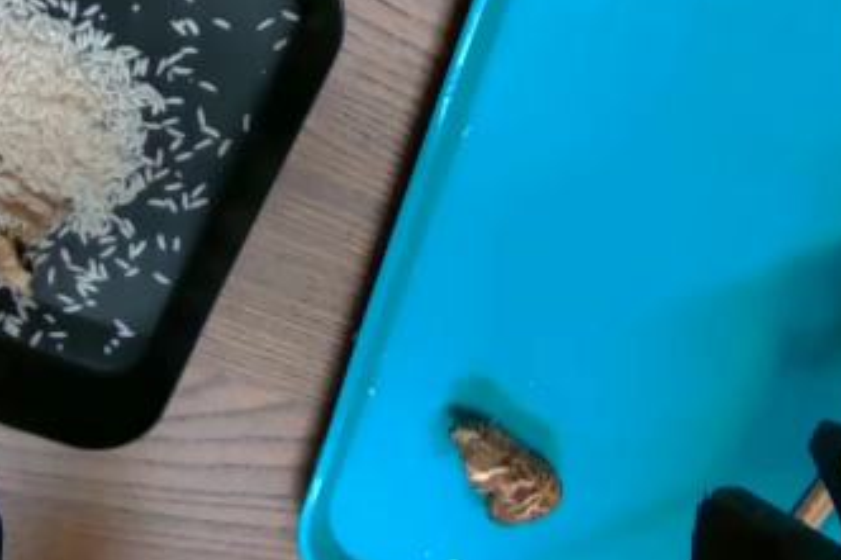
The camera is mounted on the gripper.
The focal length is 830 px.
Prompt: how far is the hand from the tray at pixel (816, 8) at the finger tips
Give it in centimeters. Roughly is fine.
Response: ~31 centimeters

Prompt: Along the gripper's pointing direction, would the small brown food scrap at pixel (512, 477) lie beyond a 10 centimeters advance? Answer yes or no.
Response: Yes

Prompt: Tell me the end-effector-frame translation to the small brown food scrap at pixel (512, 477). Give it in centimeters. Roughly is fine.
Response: Right 7 centimeters, down 16 centimeters, forward 18 centimeters

